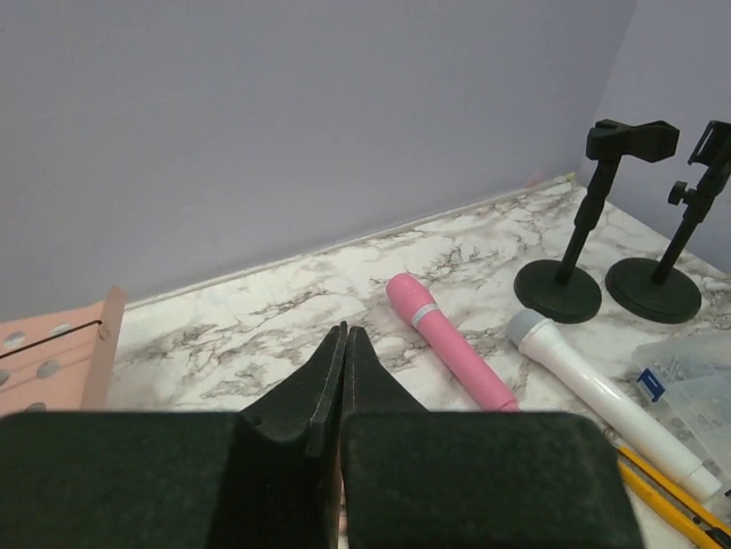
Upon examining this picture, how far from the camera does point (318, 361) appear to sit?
11.0 cm

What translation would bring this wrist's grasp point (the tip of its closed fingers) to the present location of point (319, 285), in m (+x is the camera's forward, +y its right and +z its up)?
(0.448, -0.060, 0.012)

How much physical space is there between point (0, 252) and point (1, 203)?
0.059 meters

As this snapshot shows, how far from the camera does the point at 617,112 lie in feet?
2.451

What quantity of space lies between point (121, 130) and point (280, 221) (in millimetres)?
217

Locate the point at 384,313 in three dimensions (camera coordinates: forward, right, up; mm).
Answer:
(559, 19, -42)

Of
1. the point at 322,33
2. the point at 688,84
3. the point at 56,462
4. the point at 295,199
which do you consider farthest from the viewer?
the point at 688,84

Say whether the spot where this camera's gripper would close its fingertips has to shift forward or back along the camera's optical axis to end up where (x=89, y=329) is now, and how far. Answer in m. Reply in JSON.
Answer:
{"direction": "forward", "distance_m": 0.258}

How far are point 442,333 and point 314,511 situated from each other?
0.438 m

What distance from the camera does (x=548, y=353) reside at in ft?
1.567

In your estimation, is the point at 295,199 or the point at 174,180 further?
the point at 295,199

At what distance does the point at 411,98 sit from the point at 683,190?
0.344 metres

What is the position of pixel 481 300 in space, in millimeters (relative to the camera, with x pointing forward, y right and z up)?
(581, 145, -26)

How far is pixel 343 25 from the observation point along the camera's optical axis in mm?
487

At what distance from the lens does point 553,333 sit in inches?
19.10

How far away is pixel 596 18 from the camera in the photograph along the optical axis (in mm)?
649

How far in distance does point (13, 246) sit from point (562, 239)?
70.6 centimetres

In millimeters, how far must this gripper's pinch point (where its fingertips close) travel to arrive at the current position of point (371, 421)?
116

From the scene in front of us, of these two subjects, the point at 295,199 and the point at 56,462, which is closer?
the point at 56,462

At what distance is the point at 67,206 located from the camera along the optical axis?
465 millimetres

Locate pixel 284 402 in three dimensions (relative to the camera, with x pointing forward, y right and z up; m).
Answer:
(0.084, -0.016, -0.023)

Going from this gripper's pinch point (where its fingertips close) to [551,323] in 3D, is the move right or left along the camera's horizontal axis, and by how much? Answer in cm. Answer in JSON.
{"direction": "right", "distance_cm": 20.8}

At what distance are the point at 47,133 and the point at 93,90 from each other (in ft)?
0.194

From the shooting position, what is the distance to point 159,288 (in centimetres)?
57.8

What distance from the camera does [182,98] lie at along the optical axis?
455 millimetres

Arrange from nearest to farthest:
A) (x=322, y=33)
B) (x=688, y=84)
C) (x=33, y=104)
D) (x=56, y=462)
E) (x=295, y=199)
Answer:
(x=56, y=462)
(x=33, y=104)
(x=322, y=33)
(x=295, y=199)
(x=688, y=84)

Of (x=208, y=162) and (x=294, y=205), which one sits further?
(x=294, y=205)
